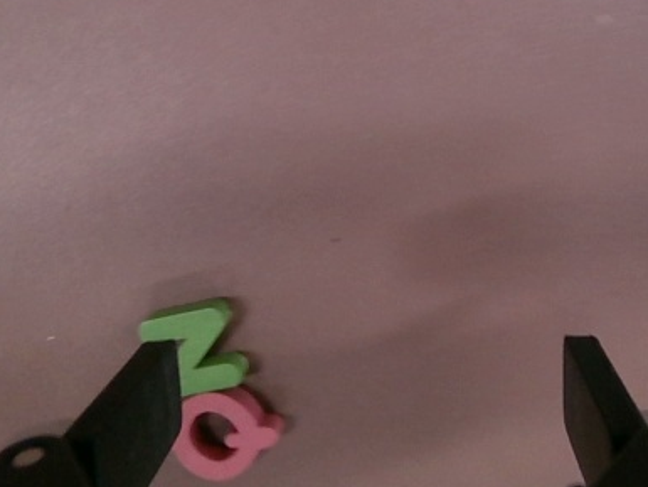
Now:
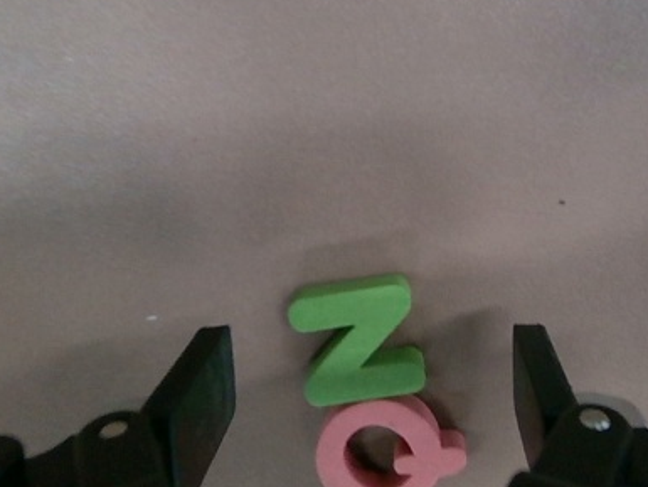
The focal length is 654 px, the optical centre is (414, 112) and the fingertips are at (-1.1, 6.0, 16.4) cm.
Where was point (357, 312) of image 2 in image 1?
[187, 328]
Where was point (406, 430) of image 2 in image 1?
[232, 414]
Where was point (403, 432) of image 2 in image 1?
[229, 416]
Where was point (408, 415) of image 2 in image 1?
[232, 403]
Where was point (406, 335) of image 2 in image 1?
[227, 343]
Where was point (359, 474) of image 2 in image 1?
[201, 448]
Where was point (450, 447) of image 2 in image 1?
[264, 426]
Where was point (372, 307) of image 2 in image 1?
[197, 324]
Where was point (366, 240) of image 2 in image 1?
[195, 274]
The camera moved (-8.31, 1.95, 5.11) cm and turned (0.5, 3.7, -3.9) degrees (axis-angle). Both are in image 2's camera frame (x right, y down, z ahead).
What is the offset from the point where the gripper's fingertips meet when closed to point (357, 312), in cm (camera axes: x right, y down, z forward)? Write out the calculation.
In image 1: (187, 328)
Lens distortion: small
With the camera's turn undone = (187, 328) rotated by (-0.5, -3.7, 3.9) degrees = (123, 322)
Shift in x = 123 - 357 = -234 px
Pixels from centre = 123 - 414 = -291 px
Depth = (focal length × move right - pixels from centre × move ahead) / shift = (654 × (-8.31) - (-291) × 5.11) / (-234) = (-5434.74 - (-1487.01)) / (-234) = -3947.73 / (-234) = 16.9 cm
Right of the camera = (x - centre x) × depth / focal length = (357 - 414) × 16.9 / 654 = -1.5 cm
Down from the camera = (y - centre y) × depth / focal length = (312 - 112) × 16.9 / 654 = 5.2 cm
From the fingertips = (right, down, depth) - fingertips = (-1.5, 5.2, 16.9) - (-1.1, 6.0, 16.4) = (-0.4, -0.8, 0.5) cm
Is that point where the fingertips would close? maybe
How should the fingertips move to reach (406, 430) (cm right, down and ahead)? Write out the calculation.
In image 1: (232, 414)
Lens distortion: small
With the camera's turn undone = (232, 414) rotated by (-0.5, -3.7, 3.9) degrees = (164, 413)
Shift in x = 164 - 406 = -242 px
Pixels from centre = 164 - 414 = -250 px
Depth = (focal length × move right - pixels from centre × move ahead) / shift = (654 × (-8.31) - (-250) × 5.11) / (-242) = (-5434.74 - (-1277.5)) / (-242) = -4157.24 / (-242) = 17.2 cm
Right of the camera = (x - centre x) × depth / focal length = (406 - 414) × 17.2 / 654 = -0.2 cm
Down from the camera = (y - centre y) × depth / focal length = (430 - 112) × 17.2 / 654 = 8.4 cm
From the fingertips = (right, down, depth) - fingertips = (-0.2, 8.4, 17.2) - (-1.1, 6.0, 16.4) = (0.9, 2.4, 0.8) cm
Is that point where the fingertips would close? no
